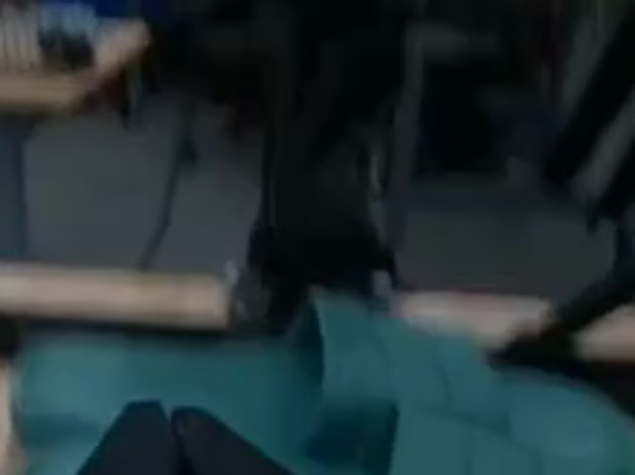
| camera range to the spot at (50, 108) (centimeters) | 222.4 |
| closer to camera (the spot at (633, 369) vs the spot at (42, 427)) | spot at (42, 427) |
| the spot at (479, 154) observed depth (centimeters) | 345.4 |
| the spot at (160, 464) range from camera (centimeters) | 8.5 |
